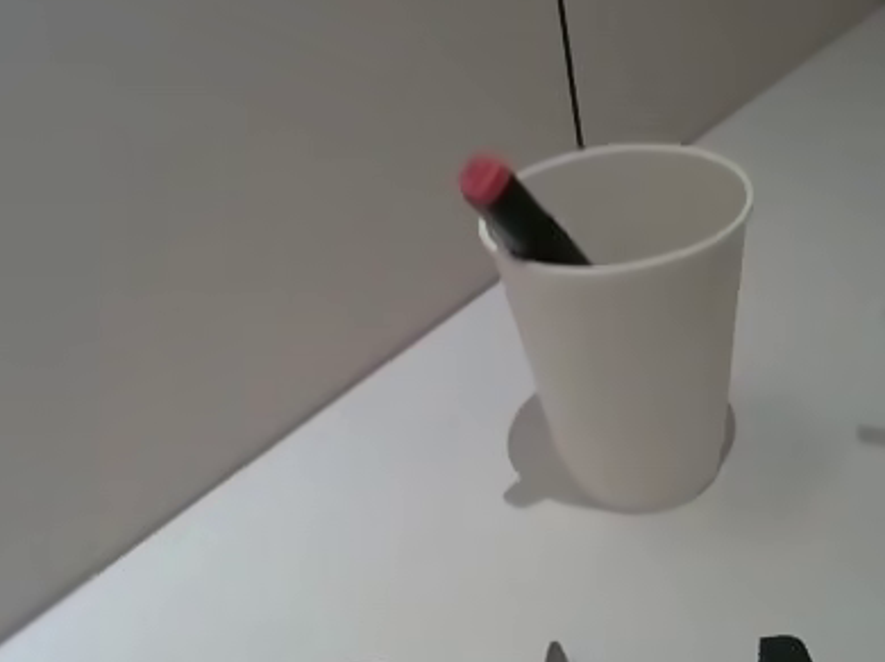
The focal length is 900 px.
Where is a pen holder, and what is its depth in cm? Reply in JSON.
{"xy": [622, 332], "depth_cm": 26.5}
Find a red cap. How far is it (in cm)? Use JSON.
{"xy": [486, 173], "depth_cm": 23.7}
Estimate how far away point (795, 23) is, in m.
0.643
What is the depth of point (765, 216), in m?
0.505
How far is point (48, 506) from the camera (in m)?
0.320
